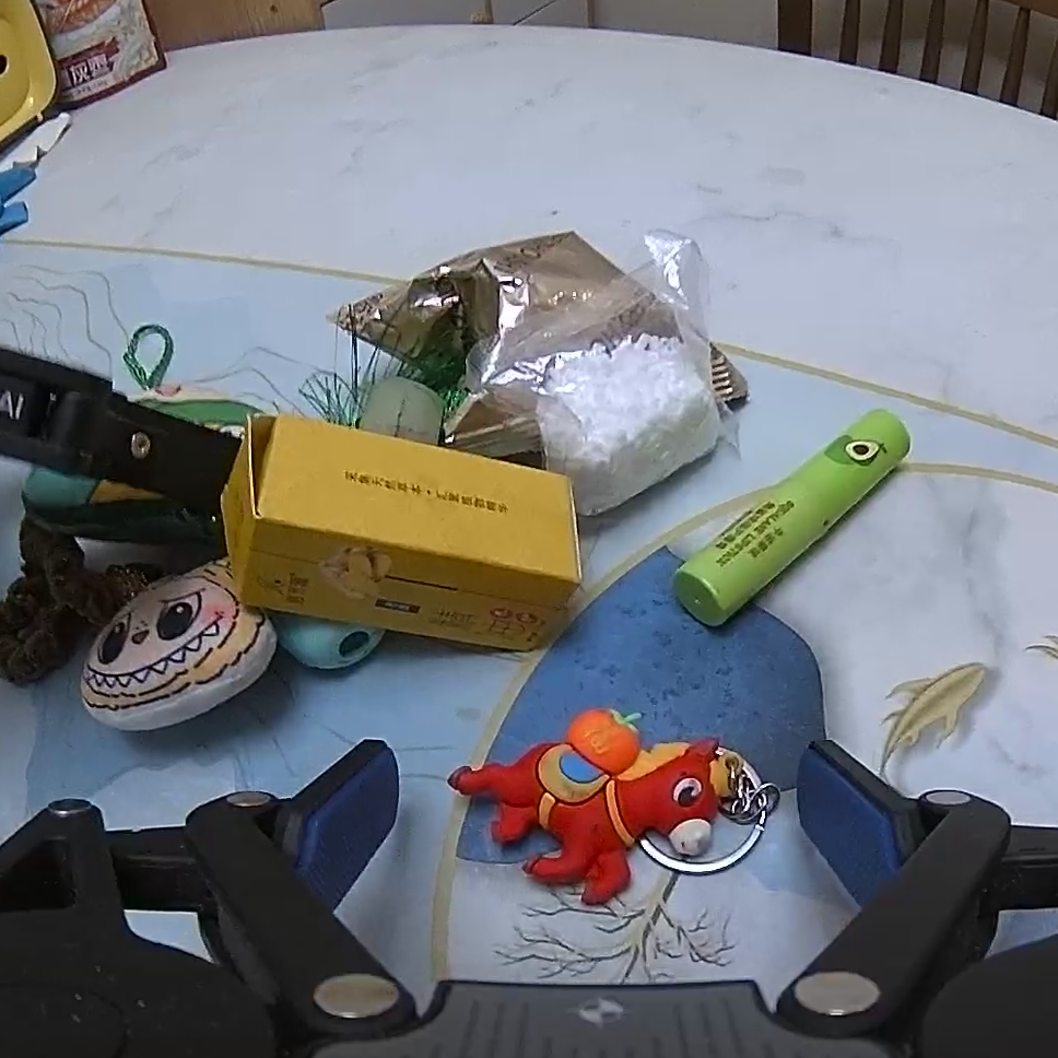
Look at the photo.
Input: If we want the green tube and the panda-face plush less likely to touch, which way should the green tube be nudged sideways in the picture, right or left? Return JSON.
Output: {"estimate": "right"}
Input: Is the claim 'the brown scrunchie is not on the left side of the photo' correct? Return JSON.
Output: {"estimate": "no"}
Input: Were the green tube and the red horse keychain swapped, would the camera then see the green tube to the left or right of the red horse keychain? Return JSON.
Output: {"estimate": "left"}
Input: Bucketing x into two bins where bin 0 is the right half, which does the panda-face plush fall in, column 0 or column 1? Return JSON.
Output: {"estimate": "column 1"}
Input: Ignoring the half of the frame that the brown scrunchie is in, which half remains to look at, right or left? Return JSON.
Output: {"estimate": "right"}
